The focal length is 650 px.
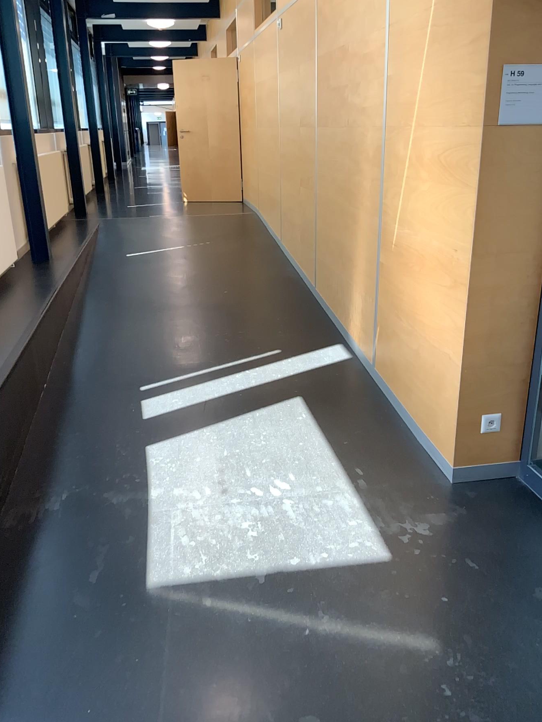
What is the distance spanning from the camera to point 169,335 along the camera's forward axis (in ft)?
15.5

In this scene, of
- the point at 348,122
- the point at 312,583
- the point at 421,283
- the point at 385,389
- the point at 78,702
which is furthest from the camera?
the point at 348,122

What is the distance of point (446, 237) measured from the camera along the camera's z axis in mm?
2870

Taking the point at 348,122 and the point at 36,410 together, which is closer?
the point at 36,410

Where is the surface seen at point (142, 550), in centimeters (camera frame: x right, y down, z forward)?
(-51, 76, 258)

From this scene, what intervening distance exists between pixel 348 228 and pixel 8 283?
242 cm

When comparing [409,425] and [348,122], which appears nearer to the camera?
[409,425]

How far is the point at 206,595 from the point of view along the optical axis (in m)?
2.31

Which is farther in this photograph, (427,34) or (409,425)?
(409,425)

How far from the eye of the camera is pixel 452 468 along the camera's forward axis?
2983 mm

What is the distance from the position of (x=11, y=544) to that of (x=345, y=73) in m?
3.41

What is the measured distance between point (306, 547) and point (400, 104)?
221 centimetres

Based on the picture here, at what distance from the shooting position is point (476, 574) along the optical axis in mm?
2392

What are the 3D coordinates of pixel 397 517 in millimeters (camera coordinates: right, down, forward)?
(538, 663, 2758)

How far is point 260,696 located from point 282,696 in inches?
2.5

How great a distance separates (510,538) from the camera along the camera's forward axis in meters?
2.60

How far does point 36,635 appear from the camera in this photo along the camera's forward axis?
214 centimetres

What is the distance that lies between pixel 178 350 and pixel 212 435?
1.16 metres

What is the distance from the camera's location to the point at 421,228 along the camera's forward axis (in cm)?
315

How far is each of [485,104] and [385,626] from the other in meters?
1.94

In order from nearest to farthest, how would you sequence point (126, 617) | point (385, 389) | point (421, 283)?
point (126, 617) → point (421, 283) → point (385, 389)

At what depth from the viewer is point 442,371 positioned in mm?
2940

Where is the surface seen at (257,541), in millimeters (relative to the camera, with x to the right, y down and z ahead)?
(-53, 729, 2616)
